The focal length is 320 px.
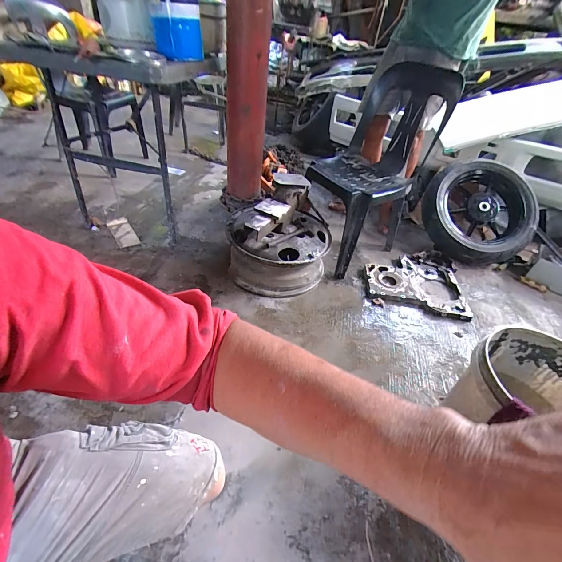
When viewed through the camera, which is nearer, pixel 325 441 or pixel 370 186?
pixel 325 441

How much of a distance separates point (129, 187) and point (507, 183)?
2.240m

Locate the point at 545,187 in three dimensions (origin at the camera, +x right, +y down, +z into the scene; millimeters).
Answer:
(1650, -579, 1988)

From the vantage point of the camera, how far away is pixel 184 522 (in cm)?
51.5

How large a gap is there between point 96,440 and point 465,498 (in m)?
0.557

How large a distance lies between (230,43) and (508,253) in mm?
1647

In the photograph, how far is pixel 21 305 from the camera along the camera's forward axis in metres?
0.191

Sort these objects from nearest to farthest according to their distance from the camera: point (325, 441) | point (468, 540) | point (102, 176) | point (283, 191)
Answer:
point (468, 540), point (325, 441), point (283, 191), point (102, 176)

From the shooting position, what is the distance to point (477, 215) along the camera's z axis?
1691 millimetres

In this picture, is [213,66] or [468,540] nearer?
[468,540]

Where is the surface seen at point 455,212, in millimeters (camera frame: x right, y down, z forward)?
(940, -370, 1722)

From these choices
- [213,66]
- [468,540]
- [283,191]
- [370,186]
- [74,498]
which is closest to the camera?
[468,540]

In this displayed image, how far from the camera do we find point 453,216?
1.753m

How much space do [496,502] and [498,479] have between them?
0.033 feet

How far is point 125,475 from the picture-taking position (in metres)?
0.493

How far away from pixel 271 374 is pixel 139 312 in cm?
11.8

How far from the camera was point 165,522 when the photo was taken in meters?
0.499

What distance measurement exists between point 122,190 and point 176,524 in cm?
196.1

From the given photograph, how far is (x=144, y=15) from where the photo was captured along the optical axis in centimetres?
120.1

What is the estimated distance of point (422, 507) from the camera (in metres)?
0.153

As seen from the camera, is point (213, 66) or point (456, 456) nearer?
point (456, 456)

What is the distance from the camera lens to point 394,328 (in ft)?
4.056

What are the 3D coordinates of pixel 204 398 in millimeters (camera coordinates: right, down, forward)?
(-73, 112, 303)
